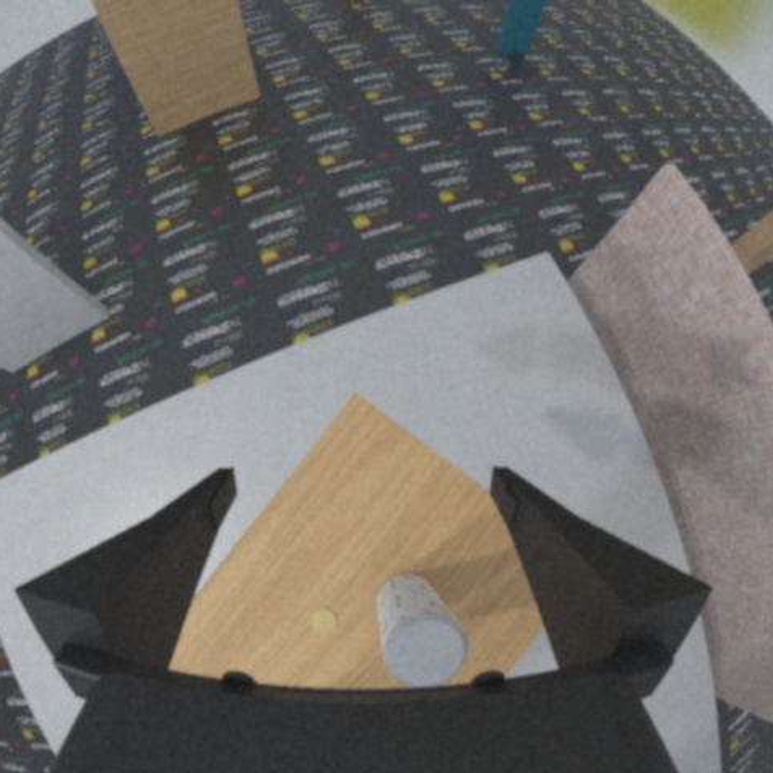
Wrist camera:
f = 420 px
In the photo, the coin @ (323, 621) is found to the left of the gripper.
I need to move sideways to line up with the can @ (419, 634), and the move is 0.034m right.
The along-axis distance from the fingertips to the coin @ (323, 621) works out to 0.153m.
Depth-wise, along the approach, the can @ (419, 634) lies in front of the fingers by 0.056m.
